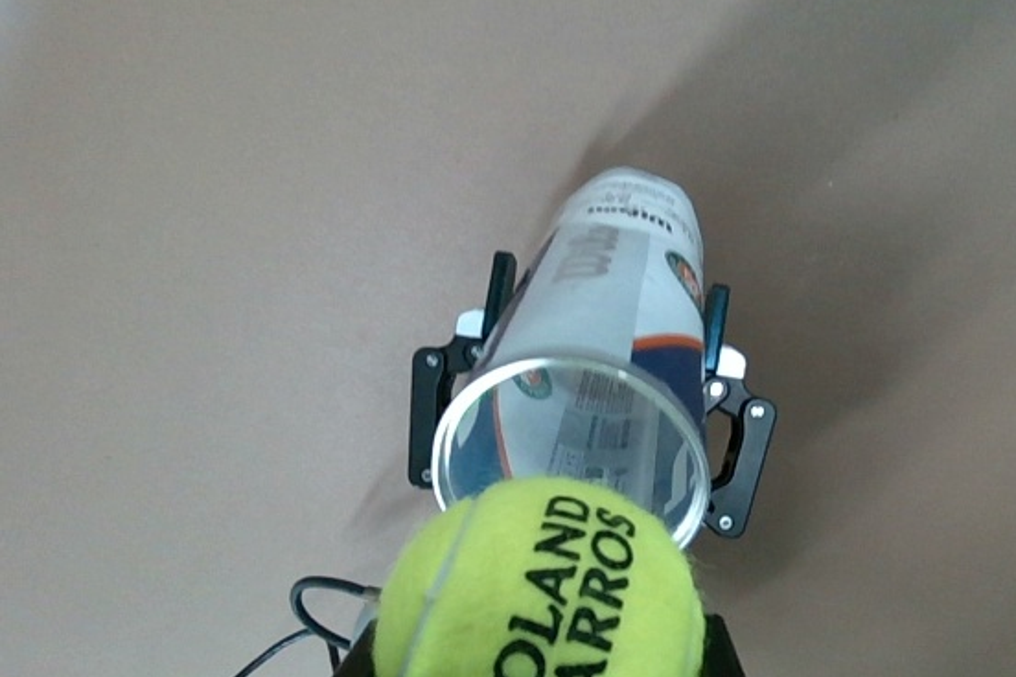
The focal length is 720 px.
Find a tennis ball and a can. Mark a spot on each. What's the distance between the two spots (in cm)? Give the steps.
Tennis ball: at (538, 648), depth: about 11.5 cm
Can: at (582, 390), depth: about 20.4 cm
Offset in the image plane: about 4.1 cm
Depth offset = 20.4 - 11.5 = 8.9 cm
Total distance = sqrt(offset in the image plane^2 + depth offset^2) = sqrt(4.1^2 + 8.9^2) = 9.8 cm
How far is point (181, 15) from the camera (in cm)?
33.7
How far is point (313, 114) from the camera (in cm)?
35.4
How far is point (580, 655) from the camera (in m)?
0.116
